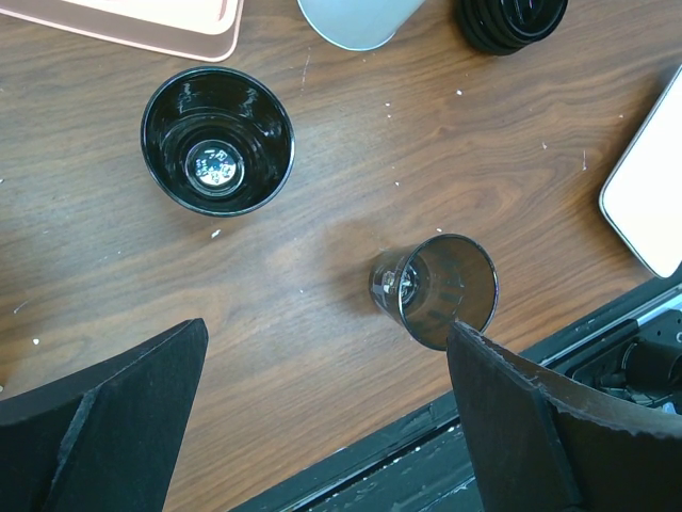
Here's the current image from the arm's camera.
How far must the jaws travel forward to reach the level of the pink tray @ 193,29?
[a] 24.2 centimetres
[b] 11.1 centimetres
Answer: [a]
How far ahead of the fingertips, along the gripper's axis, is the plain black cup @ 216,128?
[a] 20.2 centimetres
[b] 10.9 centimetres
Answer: [a]
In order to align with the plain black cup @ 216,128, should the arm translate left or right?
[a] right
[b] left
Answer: [b]
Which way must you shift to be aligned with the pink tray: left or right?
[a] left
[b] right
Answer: [a]
